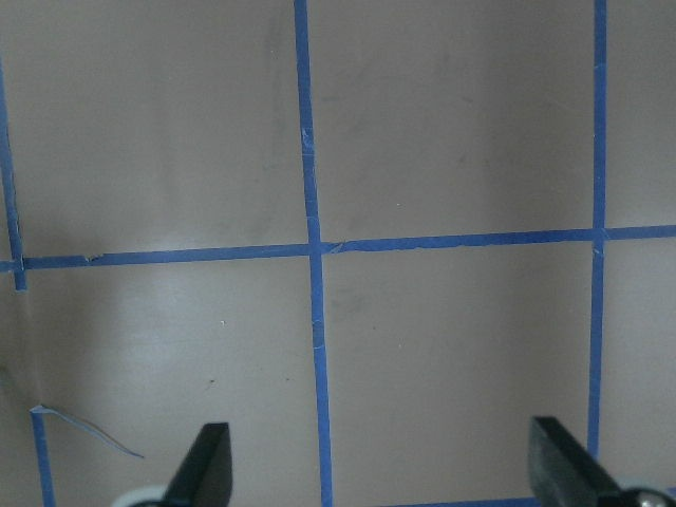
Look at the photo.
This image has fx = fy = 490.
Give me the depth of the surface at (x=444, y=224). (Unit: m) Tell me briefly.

Measured from the camera, the surface at (x=444, y=224) is 0.41 m away.

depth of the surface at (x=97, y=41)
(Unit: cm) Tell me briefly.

Relative to the camera, the surface at (x=97, y=41) sits at a depth of 38 cm.

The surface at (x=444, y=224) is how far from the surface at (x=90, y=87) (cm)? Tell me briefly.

Between the surface at (x=90, y=87) and the surface at (x=444, y=224), the distance is 31 cm.

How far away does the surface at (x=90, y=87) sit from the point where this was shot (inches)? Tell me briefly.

Along the camera's viewing axis, the surface at (x=90, y=87) is 15 in out.

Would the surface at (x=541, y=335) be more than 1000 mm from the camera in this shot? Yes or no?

no

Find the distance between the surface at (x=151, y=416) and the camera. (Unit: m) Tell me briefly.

From the viewpoint of this photo, the surface at (x=151, y=416) is 0.43 m away.

